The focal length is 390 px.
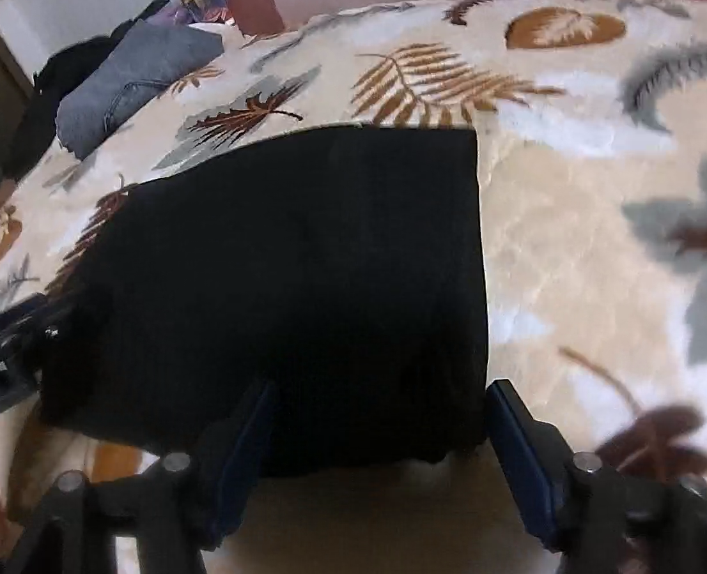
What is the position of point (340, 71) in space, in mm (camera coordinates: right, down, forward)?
(-14, -193, 315)

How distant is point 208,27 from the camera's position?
49.8cm

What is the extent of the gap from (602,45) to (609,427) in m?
0.330

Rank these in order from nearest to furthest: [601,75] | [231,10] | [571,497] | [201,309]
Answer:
[571,497], [201,309], [601,75], [231,10]

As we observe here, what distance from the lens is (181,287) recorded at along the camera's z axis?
149 millimetres

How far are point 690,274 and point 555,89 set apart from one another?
163 millimetres

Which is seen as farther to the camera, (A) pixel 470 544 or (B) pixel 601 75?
(B) pixel 601 75

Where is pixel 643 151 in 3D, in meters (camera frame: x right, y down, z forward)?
(0.172, -0.082, 0.177)

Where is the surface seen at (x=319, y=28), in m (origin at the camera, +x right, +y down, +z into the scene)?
(-0.047, -0.317, 0.406)

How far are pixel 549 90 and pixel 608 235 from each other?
13.4 cm

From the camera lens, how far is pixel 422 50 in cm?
30.1

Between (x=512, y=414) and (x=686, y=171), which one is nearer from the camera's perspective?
(x=512, y=414)

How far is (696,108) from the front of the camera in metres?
0.179

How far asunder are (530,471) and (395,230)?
8.8 centimetres

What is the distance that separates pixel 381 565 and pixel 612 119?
0.274 m

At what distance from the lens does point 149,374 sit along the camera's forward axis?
0.459ft

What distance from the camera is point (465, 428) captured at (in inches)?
4.56

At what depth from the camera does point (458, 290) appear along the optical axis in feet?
0.407

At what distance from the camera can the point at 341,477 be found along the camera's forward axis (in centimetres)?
13.4

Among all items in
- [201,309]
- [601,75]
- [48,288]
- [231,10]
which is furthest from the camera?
[231,10]

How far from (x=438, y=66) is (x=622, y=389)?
0.271 m

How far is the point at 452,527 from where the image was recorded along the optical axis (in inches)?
4.45
